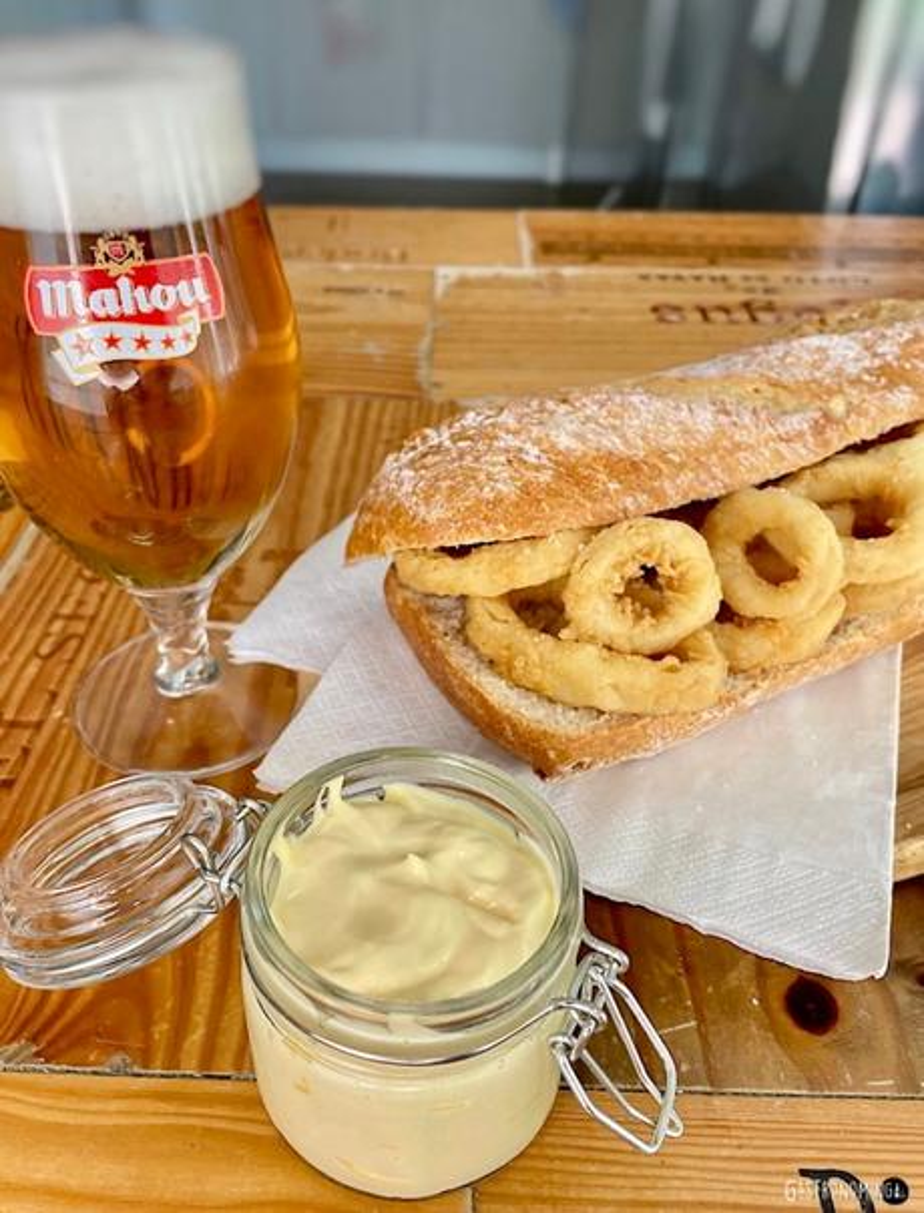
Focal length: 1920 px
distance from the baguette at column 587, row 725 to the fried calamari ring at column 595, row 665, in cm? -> 1.7 cm
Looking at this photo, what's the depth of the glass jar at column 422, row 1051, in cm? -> 39.0 cm
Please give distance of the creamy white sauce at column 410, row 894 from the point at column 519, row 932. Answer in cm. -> 2.5 cm
